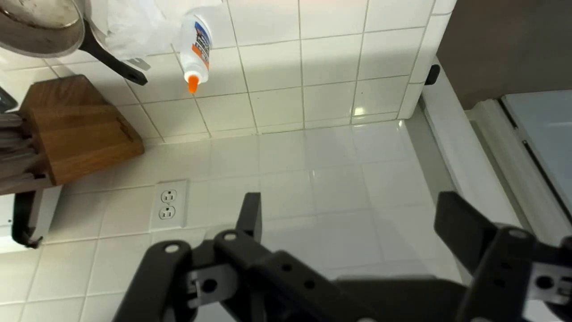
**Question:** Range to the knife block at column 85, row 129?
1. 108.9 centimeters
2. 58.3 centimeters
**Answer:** 2.

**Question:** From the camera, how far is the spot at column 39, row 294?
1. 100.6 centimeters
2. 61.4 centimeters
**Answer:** 2.

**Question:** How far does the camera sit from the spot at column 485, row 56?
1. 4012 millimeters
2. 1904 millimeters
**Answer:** 2.

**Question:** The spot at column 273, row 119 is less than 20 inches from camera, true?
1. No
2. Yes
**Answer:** 1.

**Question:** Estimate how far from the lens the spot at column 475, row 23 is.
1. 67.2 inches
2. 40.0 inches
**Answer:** 1.

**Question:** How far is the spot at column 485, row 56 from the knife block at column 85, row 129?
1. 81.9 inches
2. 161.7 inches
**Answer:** 1.

